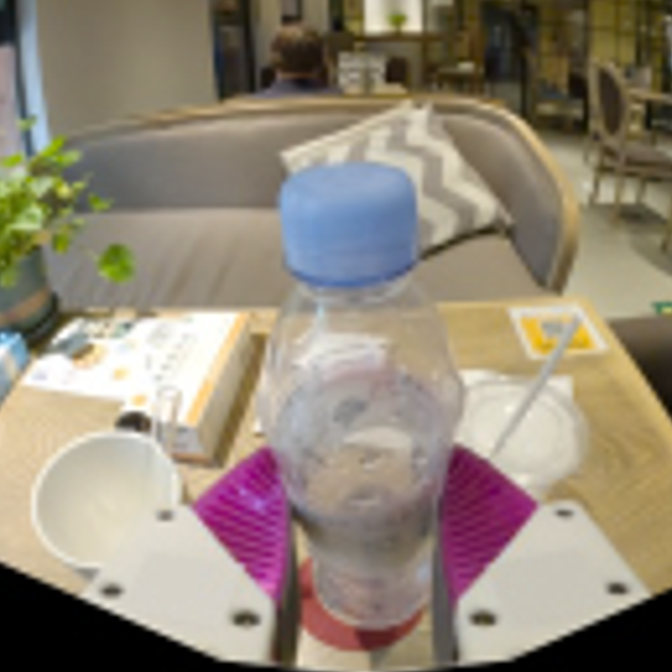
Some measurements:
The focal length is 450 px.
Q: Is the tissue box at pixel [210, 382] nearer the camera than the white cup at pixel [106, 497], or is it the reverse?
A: The white cup.
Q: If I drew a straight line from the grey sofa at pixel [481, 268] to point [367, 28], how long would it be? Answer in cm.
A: Approximately 440.7 centimetres.
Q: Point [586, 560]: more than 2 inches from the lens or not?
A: Yes.
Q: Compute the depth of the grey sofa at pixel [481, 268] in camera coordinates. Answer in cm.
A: Approximately 102.2 centimetres.
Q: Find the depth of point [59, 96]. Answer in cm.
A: Approximately 150.6 centimetres.
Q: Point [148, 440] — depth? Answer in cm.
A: Approximately 23.1 centimetres.
